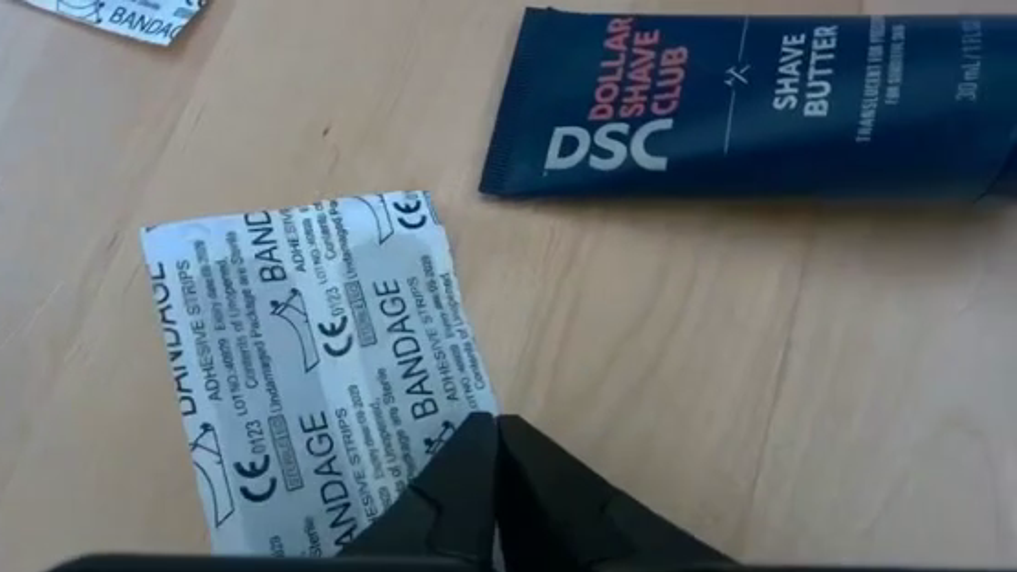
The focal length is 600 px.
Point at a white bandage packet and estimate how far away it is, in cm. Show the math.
Pixel: (312, 349)
Edge pixels: (179, 405), (472, 337)
Size in pixels = √((472 − 179)² + (405 − 337)²) = 301 px
Actual size ≈ 5.9 cm
Depth = focal length × actual size / size in pixels = 600 × 5.9 / 301 = 11.8 cm
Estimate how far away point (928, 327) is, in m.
0.107
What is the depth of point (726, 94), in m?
0.106
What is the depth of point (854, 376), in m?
0.107
